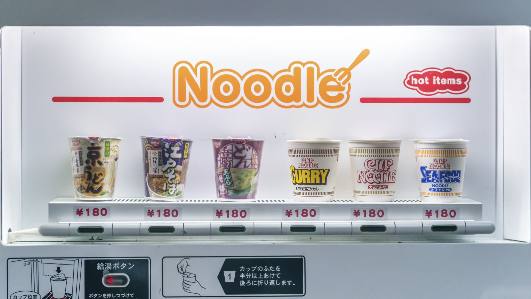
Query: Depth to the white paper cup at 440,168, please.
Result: Close to 0.84 metres.
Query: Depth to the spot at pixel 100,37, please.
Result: Close to 0.88 metres.
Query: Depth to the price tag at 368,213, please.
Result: Close to 0.81 metres.
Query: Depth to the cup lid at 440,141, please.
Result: Close to 0.83 metres.
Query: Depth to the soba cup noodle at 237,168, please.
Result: Close to 0.83 metres.
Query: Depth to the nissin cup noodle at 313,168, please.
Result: Close to 0.83 metres.
